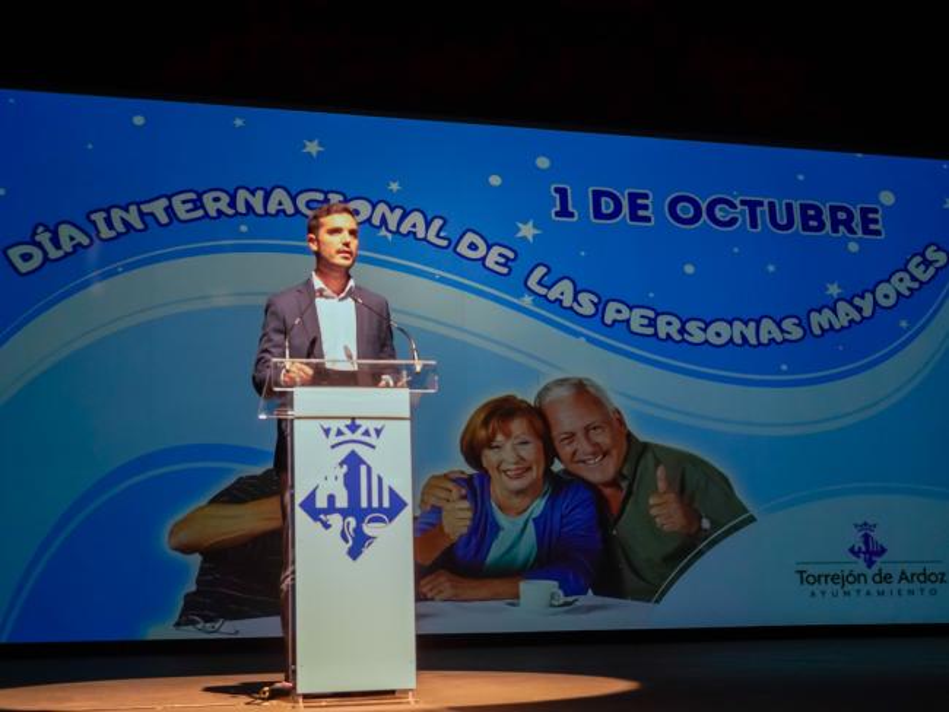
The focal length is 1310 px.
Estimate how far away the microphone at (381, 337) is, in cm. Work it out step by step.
Edges: (379, 294), (379, 377)
Actual span across the line of sight ≈ 19.9 cm
Span in the image = 377 - 294 = 83 px
Distance from the camera = focal length × actual span / span in the image = 1310 × 19.9 / 83 = 314.1 cm
